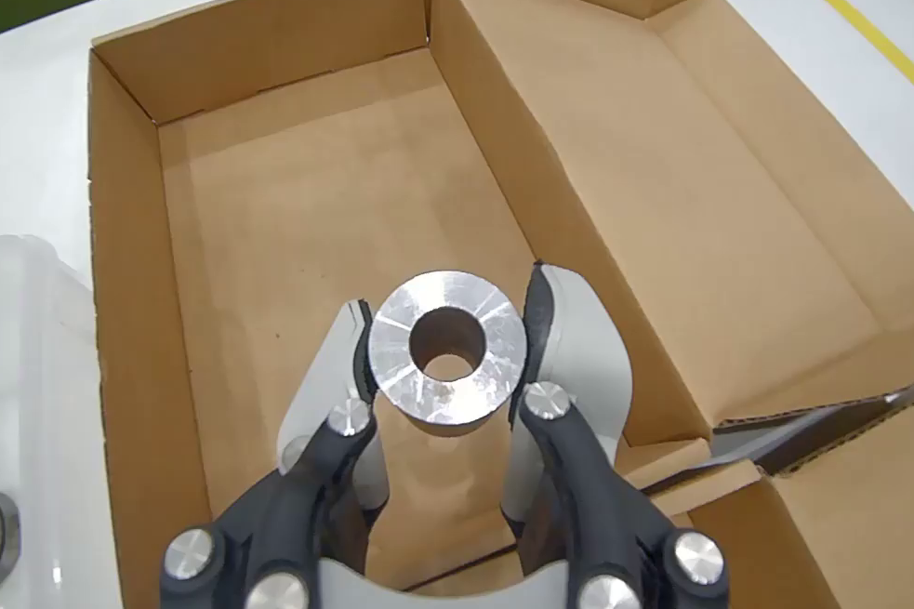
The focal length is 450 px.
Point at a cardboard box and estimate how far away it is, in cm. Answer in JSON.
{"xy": [295, 148], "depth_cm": 29.3}
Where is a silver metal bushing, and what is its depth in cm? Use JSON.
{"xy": [443, 311], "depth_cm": 11.4}
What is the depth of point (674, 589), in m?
0.064
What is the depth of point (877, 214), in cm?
28.0
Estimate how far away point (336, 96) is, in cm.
30.9
